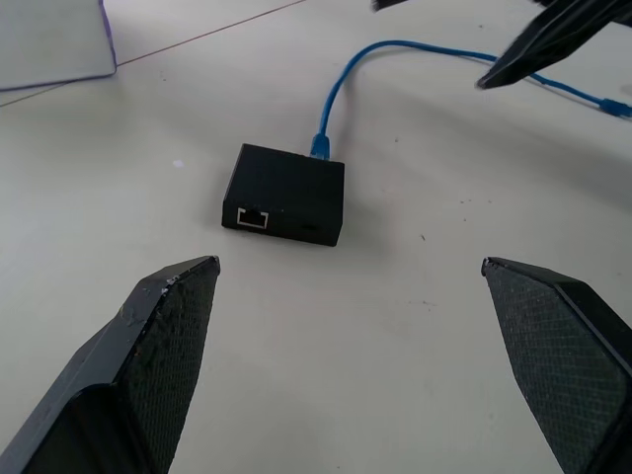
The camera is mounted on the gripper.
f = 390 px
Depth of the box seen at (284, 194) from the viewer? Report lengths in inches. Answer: 7.2 inches
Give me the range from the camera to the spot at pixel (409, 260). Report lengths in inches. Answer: 7.6 inches
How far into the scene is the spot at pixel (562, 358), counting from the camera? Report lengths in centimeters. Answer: 7.1 centimeters
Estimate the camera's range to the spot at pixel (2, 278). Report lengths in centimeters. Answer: 14.8 centimeters
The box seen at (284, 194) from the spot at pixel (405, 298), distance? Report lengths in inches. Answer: 2.9 inches
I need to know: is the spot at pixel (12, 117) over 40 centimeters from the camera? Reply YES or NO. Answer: NO
